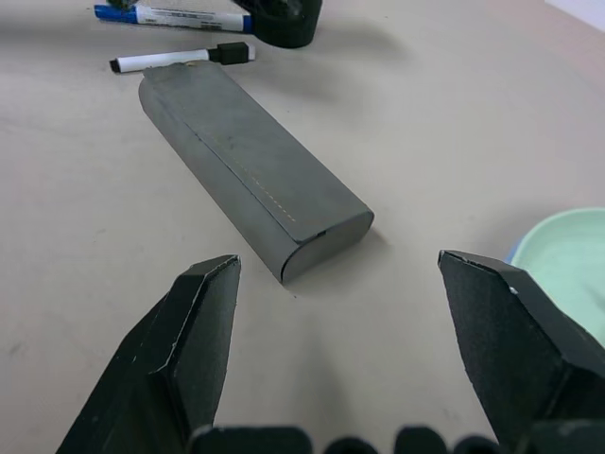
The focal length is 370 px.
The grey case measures 0.051 m across.
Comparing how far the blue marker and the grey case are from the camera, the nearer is the grey case.
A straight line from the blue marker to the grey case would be 0.187 m long.
